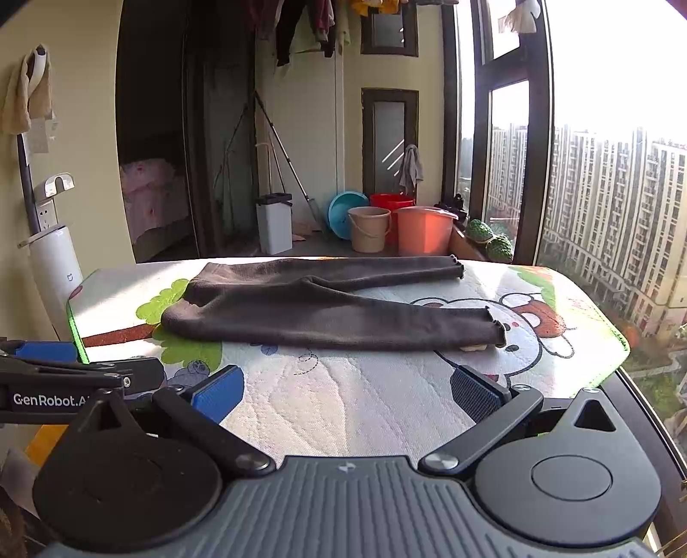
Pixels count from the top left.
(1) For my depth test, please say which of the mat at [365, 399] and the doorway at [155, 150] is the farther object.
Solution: doorway
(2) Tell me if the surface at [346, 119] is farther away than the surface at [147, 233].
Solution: yes
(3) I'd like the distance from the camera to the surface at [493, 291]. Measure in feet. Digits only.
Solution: 1.6
